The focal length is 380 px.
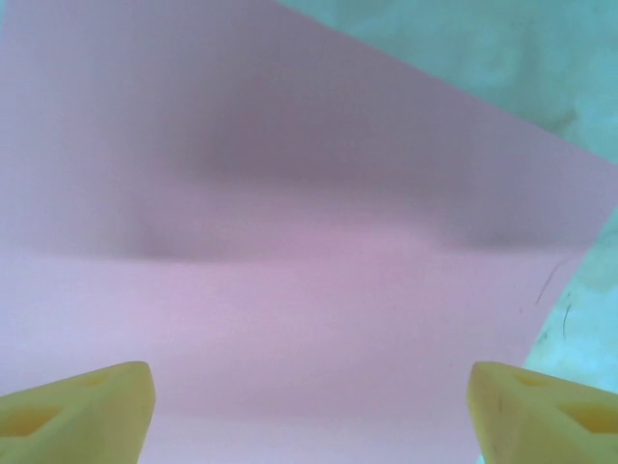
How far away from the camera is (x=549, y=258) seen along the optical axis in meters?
0.125

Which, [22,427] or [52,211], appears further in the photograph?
[52,211]

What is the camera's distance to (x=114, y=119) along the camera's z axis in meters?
0.107

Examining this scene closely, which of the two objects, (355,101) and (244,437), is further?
(244,437)

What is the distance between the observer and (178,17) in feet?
0.329

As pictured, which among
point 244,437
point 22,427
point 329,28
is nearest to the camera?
point 22,427

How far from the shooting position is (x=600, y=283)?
0.129 metres

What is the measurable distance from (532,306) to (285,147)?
0.327ft

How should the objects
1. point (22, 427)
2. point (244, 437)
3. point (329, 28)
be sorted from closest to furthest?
point (22, 427)
point (329, 28)
point (244, 437)

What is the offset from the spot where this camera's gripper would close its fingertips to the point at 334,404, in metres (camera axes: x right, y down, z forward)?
(0.009, 0.026, 0.045)

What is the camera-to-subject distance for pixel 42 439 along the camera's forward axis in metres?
0.058

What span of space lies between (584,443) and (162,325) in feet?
0.375

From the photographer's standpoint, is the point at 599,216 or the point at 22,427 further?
the point at 599,216

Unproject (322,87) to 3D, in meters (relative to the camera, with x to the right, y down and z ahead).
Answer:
(0.004, -0.042, 0.107)

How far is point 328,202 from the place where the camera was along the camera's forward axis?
0.117 meters

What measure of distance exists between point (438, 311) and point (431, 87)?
0.236 feet

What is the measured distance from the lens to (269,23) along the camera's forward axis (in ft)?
0.334

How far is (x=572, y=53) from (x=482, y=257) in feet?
0.210

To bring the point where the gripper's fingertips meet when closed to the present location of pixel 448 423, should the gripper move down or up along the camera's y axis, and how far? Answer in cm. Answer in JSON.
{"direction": "down", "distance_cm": 3.6}

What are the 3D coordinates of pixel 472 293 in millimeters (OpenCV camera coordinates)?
(55, 19, 128)

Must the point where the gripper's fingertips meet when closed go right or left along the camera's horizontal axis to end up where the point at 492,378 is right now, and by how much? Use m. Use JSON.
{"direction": "right", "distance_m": 0.039}

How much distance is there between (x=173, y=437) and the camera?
0.459 ft

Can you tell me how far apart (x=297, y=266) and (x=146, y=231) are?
0.048 m

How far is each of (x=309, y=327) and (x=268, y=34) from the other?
90 millimetres

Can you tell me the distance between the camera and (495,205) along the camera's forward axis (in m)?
0.119

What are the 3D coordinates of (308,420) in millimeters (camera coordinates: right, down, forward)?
(0, 68, 140)

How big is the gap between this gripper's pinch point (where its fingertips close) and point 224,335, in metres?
0.046
